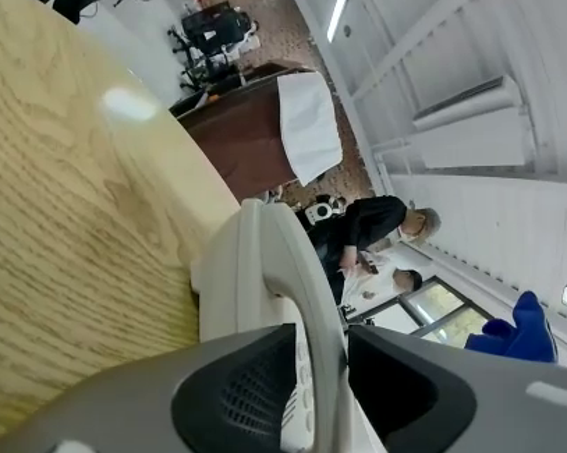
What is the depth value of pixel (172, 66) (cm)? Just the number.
226.9
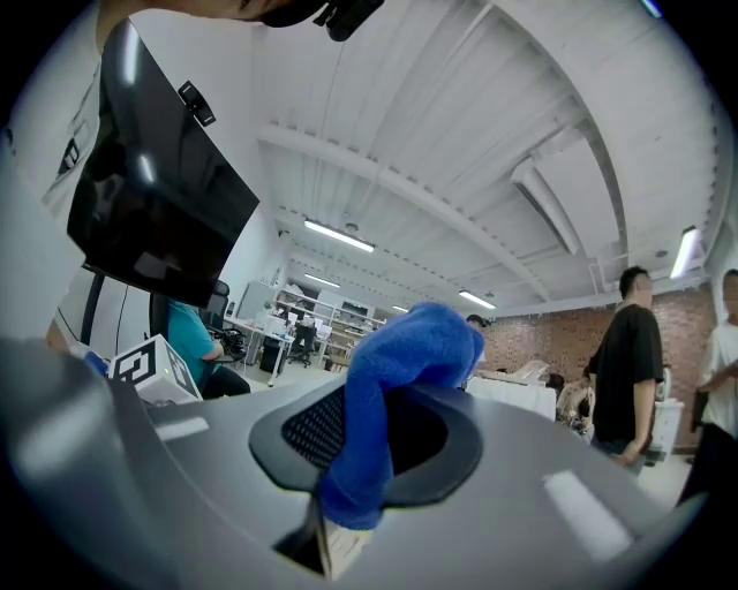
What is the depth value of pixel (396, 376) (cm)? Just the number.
7.7
